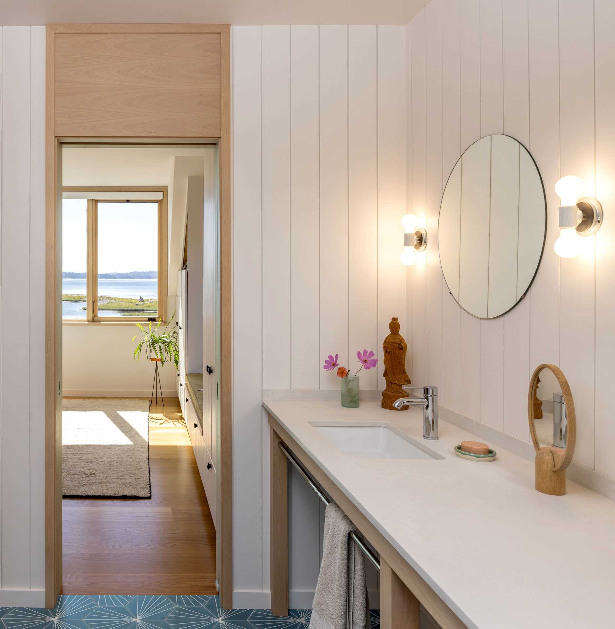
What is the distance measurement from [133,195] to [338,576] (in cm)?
625

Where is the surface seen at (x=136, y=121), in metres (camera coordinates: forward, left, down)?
(2.33, 0.72, -0.81)

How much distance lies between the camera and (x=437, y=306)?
213 centimetres

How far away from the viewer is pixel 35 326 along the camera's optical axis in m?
2.35

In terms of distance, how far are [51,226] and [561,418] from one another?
2.06 meters

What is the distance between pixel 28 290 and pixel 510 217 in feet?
6.29

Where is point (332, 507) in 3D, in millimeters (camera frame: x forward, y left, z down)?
(1464, -66, 508)

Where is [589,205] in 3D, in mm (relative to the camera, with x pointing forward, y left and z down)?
(1276, -647, -251)

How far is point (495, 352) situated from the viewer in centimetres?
170

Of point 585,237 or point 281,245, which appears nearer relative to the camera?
point 585,237

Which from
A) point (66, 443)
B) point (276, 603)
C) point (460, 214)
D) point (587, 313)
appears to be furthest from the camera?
point (66, 443)

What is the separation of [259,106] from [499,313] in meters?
1.37

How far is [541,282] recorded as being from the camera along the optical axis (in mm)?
1479

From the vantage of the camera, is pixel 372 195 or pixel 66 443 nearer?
pixel 372 195

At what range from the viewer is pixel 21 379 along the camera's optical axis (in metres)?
2.35

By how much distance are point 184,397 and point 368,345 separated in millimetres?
3305

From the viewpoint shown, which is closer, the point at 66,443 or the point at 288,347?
the point at 288,347

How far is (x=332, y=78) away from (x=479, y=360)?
1381 mm

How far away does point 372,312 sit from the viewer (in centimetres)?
243

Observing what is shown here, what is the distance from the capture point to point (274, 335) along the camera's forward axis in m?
2.39

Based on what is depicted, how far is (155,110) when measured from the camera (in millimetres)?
2340

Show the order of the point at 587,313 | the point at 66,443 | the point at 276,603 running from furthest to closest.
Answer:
the point at 66,443
the point at 276,603
the point at 587,313

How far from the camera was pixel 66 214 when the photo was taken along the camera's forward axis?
6809mm
